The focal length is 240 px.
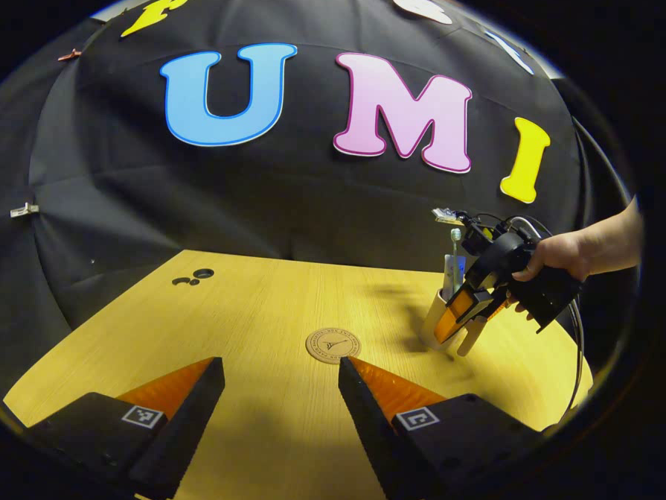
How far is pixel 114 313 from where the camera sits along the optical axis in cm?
29.6

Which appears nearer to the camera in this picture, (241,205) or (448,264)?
(448,264)

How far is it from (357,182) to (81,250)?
2.661ft

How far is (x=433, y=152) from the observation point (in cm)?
50.5

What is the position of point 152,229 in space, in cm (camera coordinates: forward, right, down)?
(53.9, -50.9, -7.1)

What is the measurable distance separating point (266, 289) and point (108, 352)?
0.352 meters

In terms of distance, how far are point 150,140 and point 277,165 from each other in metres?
0.345

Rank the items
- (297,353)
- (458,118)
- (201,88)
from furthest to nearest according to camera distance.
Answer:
(458,118), (201,88), (297,353)

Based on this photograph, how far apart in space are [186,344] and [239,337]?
0.283 feet

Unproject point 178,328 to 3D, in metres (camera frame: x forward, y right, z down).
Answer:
(0.313, -0.250, 0.151)

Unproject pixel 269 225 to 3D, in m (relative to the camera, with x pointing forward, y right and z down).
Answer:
(0.593, -0.163, -0.073)

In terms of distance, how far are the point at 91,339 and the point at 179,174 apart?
473 millimetres

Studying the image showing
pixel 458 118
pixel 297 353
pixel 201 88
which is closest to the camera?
pixel 297 353

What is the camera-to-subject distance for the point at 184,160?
45.6 cm

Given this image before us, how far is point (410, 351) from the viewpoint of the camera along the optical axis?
1.138ft

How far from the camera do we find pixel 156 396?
0.227 feet

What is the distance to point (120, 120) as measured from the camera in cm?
34.4

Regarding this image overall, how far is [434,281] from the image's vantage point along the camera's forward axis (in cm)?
62.7

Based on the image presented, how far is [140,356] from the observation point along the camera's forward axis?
0.752 feet

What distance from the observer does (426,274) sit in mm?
665

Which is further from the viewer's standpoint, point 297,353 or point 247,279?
point 247,279

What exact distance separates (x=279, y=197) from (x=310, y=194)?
0.246 feet
